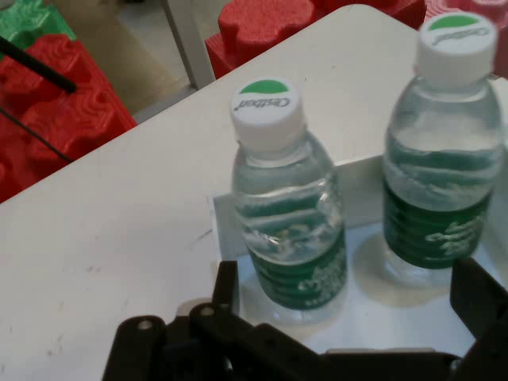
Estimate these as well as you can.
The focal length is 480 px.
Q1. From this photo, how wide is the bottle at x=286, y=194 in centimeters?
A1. That'd be about 5.5 centimeters.

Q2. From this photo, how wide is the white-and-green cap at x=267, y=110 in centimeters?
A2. That'd be about 3.0 centimeters.

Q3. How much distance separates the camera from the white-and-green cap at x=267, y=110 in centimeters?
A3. I'd say 20.7 centimeters.

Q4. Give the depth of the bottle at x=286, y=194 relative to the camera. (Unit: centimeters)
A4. It's 23.6 centimeters away.

